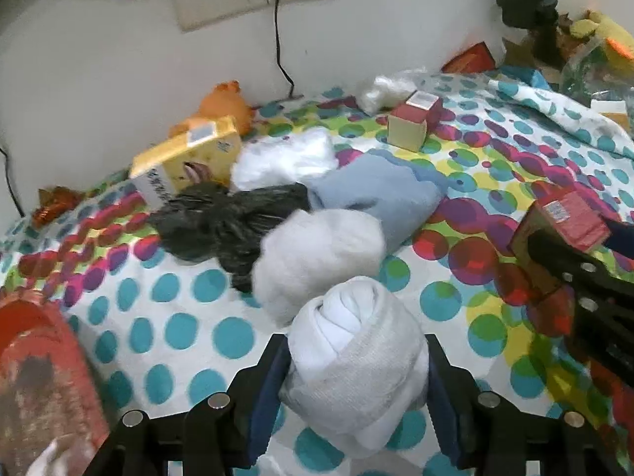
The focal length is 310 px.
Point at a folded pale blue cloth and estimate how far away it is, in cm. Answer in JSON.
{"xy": [380, 195], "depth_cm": 16.0}
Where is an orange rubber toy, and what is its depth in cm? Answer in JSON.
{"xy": [224, 101], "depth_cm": 22.5}
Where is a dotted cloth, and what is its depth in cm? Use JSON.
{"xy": [182, 334], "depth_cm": 15.8}
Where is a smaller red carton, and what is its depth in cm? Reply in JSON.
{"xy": [413, 118], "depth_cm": 22.1}
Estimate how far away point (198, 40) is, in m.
0.20
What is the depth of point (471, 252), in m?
0.18
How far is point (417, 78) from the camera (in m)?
0.26
